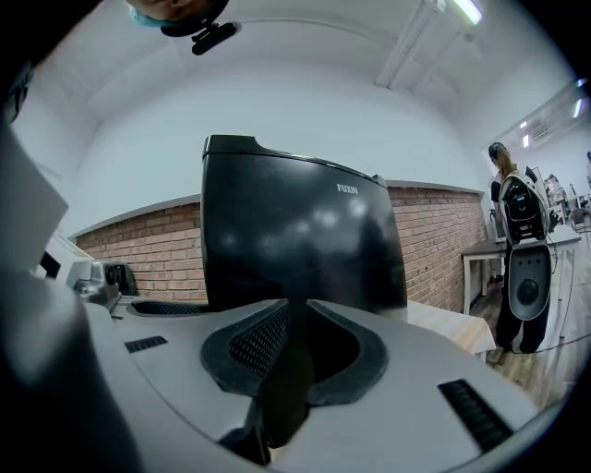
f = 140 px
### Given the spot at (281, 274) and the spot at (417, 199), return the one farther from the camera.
the spot at (417, 199)

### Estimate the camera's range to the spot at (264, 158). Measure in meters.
0.171 m

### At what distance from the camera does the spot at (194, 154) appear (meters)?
0.660 m

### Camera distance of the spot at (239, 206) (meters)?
0.148 m

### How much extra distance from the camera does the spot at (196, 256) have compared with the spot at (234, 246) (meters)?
0.566 m

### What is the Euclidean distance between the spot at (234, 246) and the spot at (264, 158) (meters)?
0.120 m

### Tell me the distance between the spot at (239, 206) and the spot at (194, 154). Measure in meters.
0.868 m

